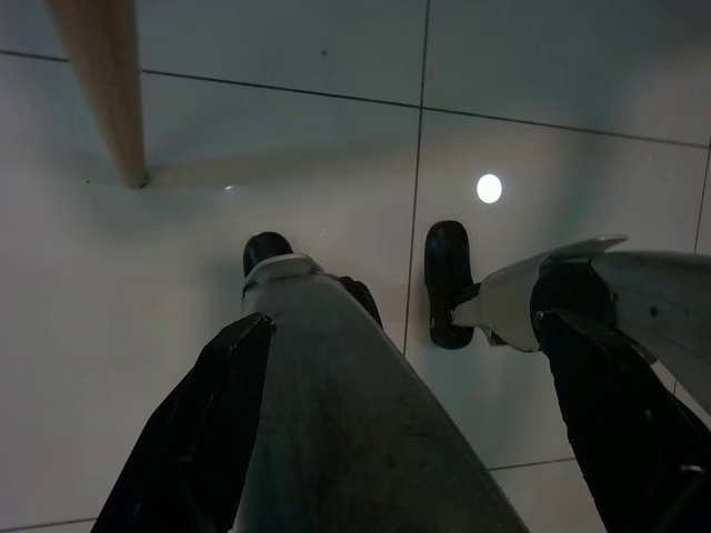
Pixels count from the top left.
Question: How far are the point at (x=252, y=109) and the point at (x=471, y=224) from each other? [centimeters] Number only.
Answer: 36.1

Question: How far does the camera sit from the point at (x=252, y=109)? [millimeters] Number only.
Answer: 581

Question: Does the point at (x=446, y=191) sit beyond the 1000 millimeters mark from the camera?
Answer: No.

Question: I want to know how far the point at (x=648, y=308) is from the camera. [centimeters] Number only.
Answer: 27.1

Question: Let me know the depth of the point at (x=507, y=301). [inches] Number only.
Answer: 17.6

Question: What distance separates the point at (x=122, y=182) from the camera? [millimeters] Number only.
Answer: 542

